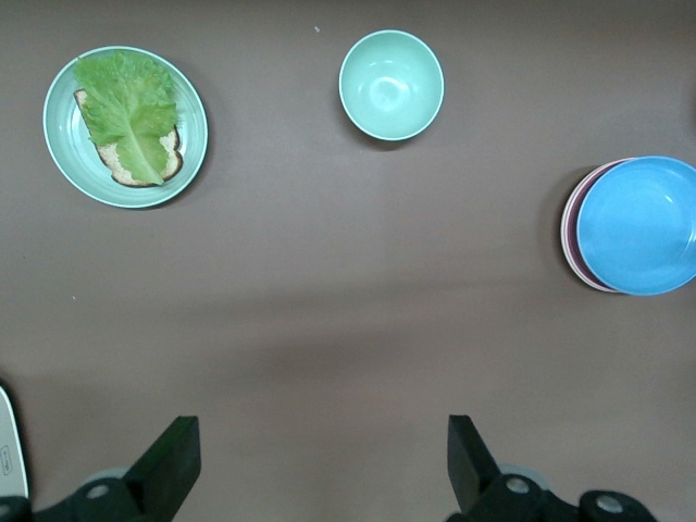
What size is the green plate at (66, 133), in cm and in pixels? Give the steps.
Actual span ≈ 20.0 cm
Edges: (70, 181), (179, 72)
Span in the image = √((179 − 70)² + (181 − 72)²) = 154 px
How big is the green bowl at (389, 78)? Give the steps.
Actual span ≈ 13.6 cm
Edges: (391, 29), (391, 139)
Span in the image = 139 − 29 = 110 px
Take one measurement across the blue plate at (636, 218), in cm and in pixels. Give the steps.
Actual span ≈ 19.7 cm
Edges: (636, 159), (636, 294)
Span in the image = 294 − 159 = 135 px
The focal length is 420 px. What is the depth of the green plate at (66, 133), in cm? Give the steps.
Distance from the camera = focal length × actual span / span in the image = 420 × 20.0 / 154 = 54.5 cm
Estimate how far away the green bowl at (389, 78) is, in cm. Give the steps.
Distance from the camera = focal length × actual span / span in the image = 420 × 13.6 / 110 = 51.9 cm
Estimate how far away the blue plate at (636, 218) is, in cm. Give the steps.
Distance from the camera = focal length × actual span / span in the image = 420 × 19.7 / 135 = 61.3 cm
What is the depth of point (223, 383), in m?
0.615
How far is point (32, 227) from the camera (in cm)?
56.2
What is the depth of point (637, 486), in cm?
70.3
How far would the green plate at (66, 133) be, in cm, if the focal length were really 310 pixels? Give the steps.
Distance from the camera = focal length × actual span / span in the image = 310 × 20.0 / 154 = 40.3 cm
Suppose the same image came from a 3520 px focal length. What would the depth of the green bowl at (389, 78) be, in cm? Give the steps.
Distance from the camera = focal length × actual span / span in the image = 3520 × 13.6 / 110 = 435.2 cm
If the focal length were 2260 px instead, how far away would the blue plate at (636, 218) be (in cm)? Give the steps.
Distance from the camera = focal length × actual span / span in the image = 2260 × 19.7 / 135 = 329.8 cm
